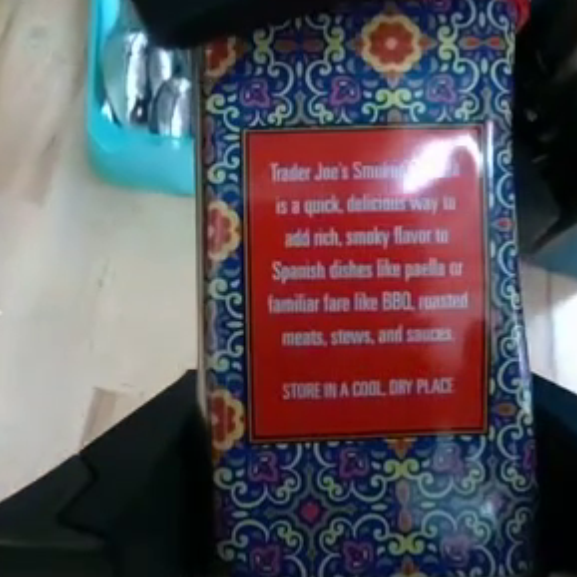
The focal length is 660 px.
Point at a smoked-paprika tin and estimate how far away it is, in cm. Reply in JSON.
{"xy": [368, 370], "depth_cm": 8.0}
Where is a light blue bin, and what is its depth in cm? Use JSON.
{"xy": [144, 160], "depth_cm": 29.7}
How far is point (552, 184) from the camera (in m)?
0.152
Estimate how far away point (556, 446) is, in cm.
8.2
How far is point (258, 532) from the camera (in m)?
0.079
